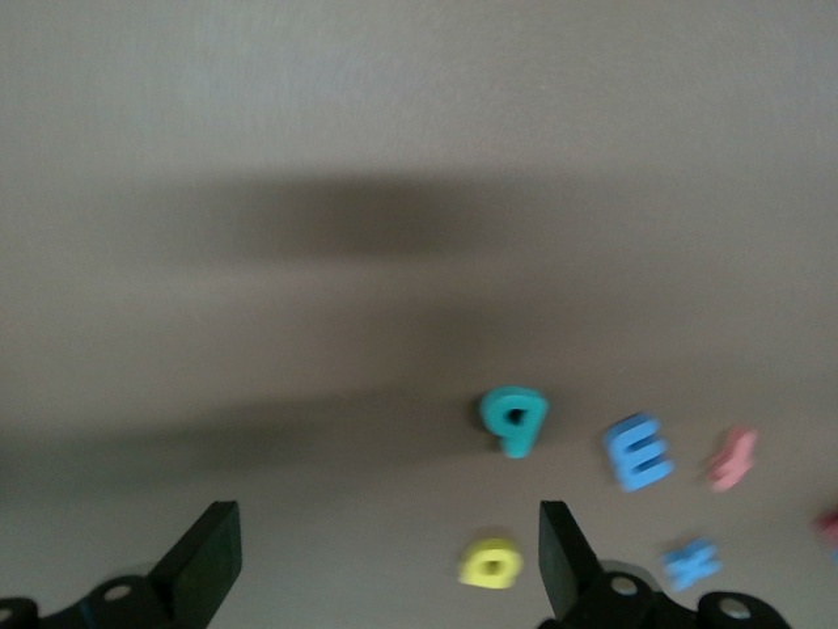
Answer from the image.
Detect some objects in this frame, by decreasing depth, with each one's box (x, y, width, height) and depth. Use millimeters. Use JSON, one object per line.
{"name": "blue letter X", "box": [663, 539, 58, 52], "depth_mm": 277}
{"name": "pink letter magnet", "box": [708, 426, 49, 65], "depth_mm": 253}
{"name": "blue letter E", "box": [604, 413, 70, 78], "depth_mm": 245}

